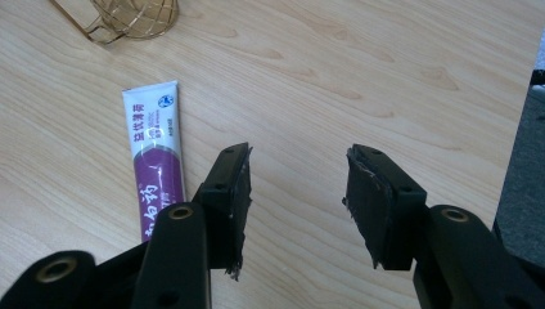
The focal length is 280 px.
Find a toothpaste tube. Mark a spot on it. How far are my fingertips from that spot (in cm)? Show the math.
Where the fingertips would meet: at (294, 170), depth ≈ 11.2 cm
Toothpaste tube: at (151, 99), depth ≈ 23.1 cm
Ahead = object depth - fingertip depth = 23.1 - 11.2 = 11.9 cm
Right of the fingertips ≈ -10.9 cm
Down from the fingertips ≈ -5.2 cm
Distance = sqrt(ahead^2 + right^2 + down^2) = sqrt(11.9^2 + (-10.9)^2 + (-5.2)^2) = 17.0 cm
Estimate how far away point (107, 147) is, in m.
0.222
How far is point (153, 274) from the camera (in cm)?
5.2
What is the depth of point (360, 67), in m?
0.270
